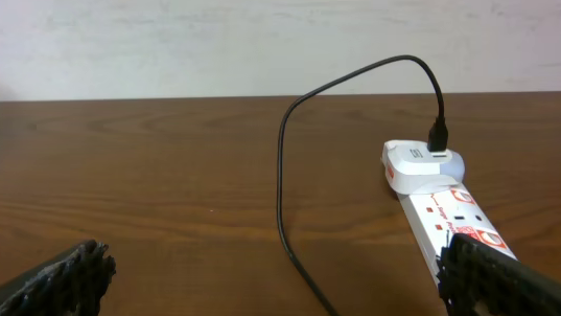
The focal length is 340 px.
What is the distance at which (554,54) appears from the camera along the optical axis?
554mm

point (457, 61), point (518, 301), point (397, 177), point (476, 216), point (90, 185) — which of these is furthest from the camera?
point (457, 61)

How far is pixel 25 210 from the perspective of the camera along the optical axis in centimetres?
37.2

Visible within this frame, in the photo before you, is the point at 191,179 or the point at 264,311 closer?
the point at 264,311

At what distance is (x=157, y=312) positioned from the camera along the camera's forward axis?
26.4 cm

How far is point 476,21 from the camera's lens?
0.529 meters

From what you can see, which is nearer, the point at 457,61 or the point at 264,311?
the point at 264,311

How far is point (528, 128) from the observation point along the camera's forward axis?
46.7 cm

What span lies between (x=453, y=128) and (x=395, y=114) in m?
0.082

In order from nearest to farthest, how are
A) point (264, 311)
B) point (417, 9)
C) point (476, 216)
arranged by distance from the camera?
point (264, 311)
point (476, 216)
point (417, 9)

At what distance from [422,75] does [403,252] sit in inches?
14.80

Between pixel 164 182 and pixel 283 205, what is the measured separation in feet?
0.494

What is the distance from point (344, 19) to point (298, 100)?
145mm

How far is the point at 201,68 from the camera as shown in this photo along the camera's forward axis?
57.6 centimetres

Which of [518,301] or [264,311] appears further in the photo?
[264,311]

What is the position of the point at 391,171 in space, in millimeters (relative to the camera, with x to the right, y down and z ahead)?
(110, 13, 342)

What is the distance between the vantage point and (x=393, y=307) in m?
0.263

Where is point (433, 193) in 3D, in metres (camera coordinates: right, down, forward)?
(0.145, 0.033, 0.329)

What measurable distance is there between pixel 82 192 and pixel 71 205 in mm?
24

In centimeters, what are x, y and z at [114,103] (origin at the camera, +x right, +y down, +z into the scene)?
(-31.2, -10.3, 62.0)

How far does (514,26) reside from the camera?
535 millimetres

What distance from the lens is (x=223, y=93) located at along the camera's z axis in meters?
0.602

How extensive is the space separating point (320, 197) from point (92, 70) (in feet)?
1.561
